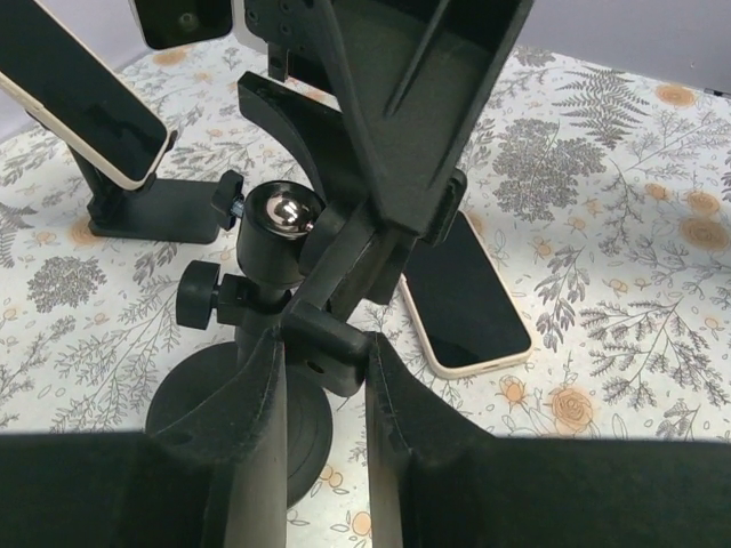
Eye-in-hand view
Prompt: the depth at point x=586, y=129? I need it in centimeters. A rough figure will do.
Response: Approx. 52 cm

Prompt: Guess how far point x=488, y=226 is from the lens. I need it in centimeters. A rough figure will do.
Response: Approx. 43 cm

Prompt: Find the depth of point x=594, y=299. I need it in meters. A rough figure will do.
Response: Approx. 0.39 m

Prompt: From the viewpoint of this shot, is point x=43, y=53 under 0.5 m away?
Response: Yep

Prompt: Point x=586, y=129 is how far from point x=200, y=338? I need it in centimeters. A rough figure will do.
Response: Approx. 44 cm

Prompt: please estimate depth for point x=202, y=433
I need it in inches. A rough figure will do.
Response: Approx. 3 in

